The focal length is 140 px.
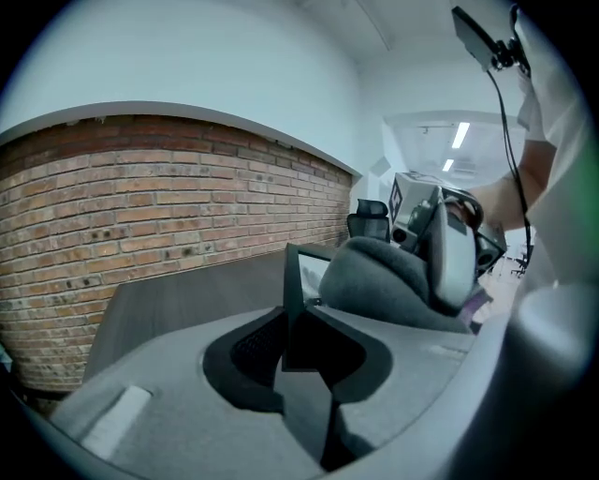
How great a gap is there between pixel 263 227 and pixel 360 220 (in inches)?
36.55

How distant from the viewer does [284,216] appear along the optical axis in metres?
0.924

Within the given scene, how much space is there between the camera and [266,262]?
2.435 ft

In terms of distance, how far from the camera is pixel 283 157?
83.3 centimetres

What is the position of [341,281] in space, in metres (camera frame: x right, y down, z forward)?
(0.034, 0.034, 0.105)

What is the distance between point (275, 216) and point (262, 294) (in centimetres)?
53.6

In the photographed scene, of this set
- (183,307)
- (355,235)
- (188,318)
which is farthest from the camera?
(355,235)

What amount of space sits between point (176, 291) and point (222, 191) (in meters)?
0.480

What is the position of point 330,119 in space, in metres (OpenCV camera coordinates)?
(0.255, -0.911, 0.884)

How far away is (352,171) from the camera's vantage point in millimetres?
1295

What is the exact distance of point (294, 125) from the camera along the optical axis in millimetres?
677

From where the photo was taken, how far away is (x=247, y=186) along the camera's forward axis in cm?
71.3

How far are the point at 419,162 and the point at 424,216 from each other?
5.447 meters

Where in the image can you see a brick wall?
(159,197)

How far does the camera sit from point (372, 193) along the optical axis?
59.97 inches

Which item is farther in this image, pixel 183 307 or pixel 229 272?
pixel 229 272

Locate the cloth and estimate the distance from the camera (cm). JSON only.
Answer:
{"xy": [384, 277], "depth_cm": 8.5}

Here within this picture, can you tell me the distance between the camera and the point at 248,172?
0.701 metres

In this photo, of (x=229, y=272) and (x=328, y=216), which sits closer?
(x=229, y=272)

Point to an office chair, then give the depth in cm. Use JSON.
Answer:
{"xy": [371, 219], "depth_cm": 129.7}
